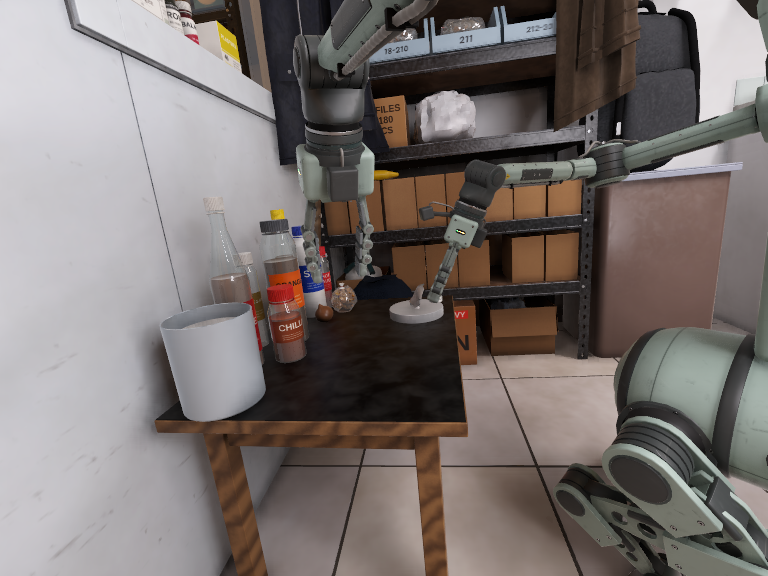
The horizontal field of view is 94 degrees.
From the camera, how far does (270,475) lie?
2.992ft

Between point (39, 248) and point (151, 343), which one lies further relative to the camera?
point (151, 343)

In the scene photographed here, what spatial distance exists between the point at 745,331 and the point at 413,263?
140.5 cm

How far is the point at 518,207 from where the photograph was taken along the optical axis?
1.295m

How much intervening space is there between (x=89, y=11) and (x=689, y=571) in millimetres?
1085

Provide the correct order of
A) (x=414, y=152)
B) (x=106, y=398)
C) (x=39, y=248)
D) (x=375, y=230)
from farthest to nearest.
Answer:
(x=375, y=230) → (x=414, y=152) → (x=106, y=398) → (x=39, y=248)

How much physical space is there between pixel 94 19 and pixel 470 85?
1.389m

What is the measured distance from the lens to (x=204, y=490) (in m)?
0.660

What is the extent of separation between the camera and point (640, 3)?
124.6 cm

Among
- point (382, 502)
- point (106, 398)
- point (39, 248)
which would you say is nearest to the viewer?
point (39, 248)

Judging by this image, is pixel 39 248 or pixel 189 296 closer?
pixel 39 248

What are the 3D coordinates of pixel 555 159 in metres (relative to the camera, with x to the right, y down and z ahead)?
(0.750, -0.562, 1.577)

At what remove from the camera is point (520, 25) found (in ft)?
3.790

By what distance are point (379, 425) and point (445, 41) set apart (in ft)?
4.080

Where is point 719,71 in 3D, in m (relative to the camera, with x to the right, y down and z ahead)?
(1.355, -0.874, 1.457)

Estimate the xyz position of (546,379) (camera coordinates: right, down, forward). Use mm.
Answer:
(572, 322, 1269)

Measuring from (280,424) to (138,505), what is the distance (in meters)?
0.244

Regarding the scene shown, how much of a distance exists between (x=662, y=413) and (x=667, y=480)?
0.319 feet

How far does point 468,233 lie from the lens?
67.4 cm

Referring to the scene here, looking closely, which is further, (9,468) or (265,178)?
(265,178)

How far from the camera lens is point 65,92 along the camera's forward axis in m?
0.449

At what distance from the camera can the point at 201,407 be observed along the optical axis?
0.502 meters

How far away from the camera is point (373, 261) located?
1816mm
